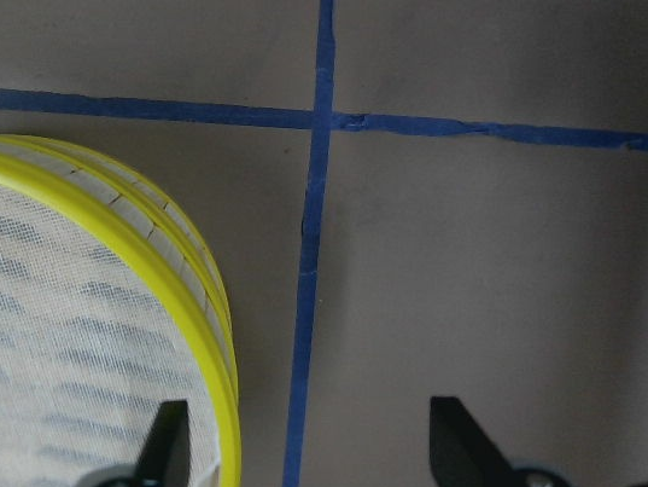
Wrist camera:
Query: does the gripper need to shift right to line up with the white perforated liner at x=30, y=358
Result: No
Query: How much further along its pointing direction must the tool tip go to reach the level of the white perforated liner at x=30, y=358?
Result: The approach-axis offset between the TCP and the white perforated liner at x=30, y=358 is 0.060 metres.
